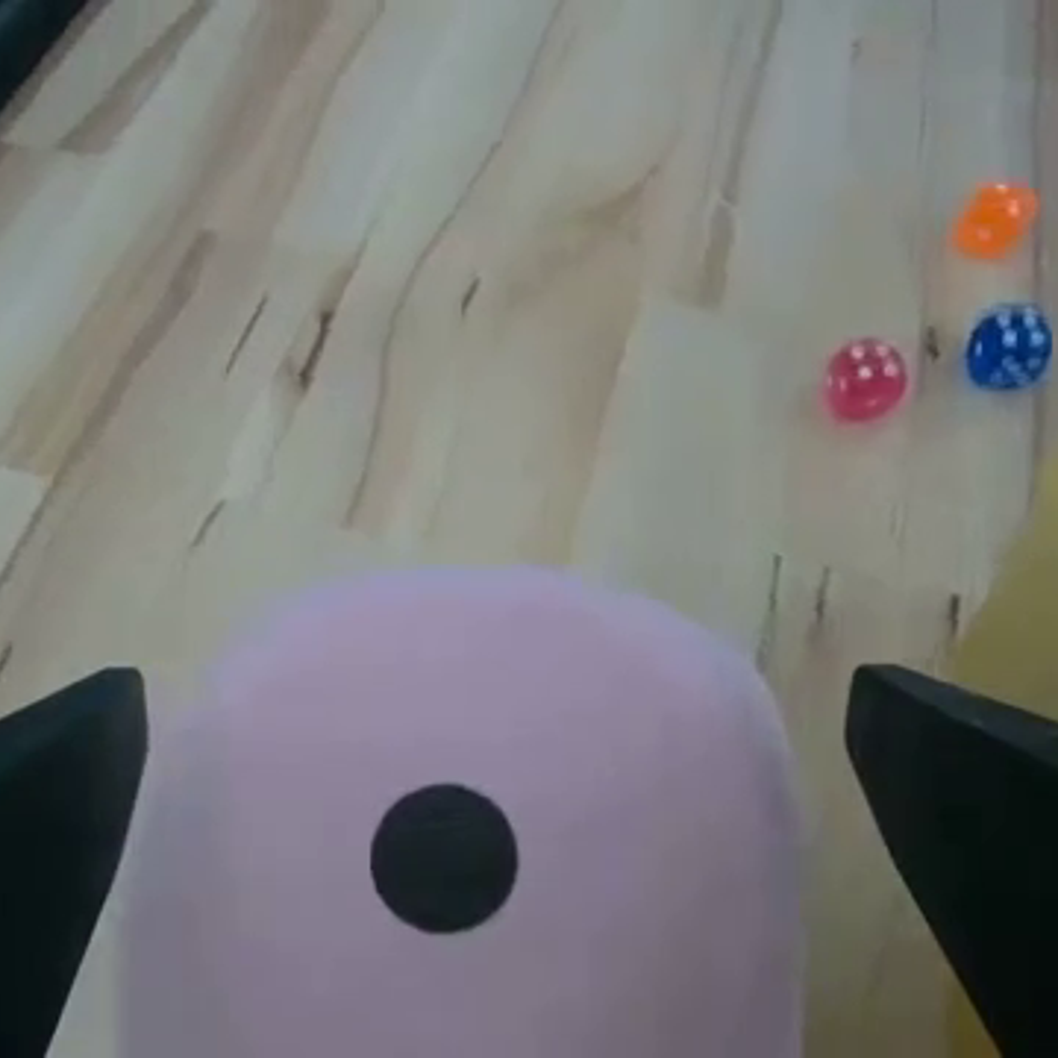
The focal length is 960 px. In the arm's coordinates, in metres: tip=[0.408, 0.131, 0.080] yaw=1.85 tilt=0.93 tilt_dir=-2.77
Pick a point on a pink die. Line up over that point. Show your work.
Pink die: at (465, 841)
Where the gripper would land: (514, 727)
Error right in the image ~ -0.007 m
Error up in the image ~ -0.014 m
Image right, in the arm's axes = (cos(yaw), sin(yaw)) = (cos(1.85), sin(1.85)) = (-0.276, 0.961)
Image up, in the arm's axes = (-sin(yaw), cos(yaw)) = (-0.961, -0.276)
Move = error right * image right + error up * image up = -0.007 * (-0.276, 0.961) + (-0.014) * (-0.961, -0.276) = (0.015, -0.003) m
Target = tip + move = (0.408, 0.131) + (0.015, -0.003) = (0.423, 0.128) m
Length of the move = sqrt(0.015**2 + (-0.003)**2) = 0.015 m
Lined up before moving (within 0.02 m)? 0.015 < 0.02, so yes
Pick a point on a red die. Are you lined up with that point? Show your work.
Red die: at (865, 383)
Where the gripper would land: (514, 727)
Error right in the image ~ 0.084 m
Error up in the image ~ 0.107 m
Image right, in the arm's axes = (cos(yaw), sin(yaw)) = (cos(1.85), sin(1.85)) = (-0.276, 0.961)
Image up, in the arm's axes = (-sin(yaw), cos(yaw)) = (-0.961, -0.276)
Move = error right * image right + error up * image up = 0.084 * (-0.276, 0.961) + 0.107 * (-0.961, -0.276) = (-0.126, 0.051) m
Target = tip + move = (0.408, 0.131) + (-0.126, 0.051) = (0.282, 0.182) m
Length of the move = sqrt((-0.126)**2 + 0.051**2) = 0.136 m
Lined up (within 0.02 m)? 0.136 >= 0.02, so no
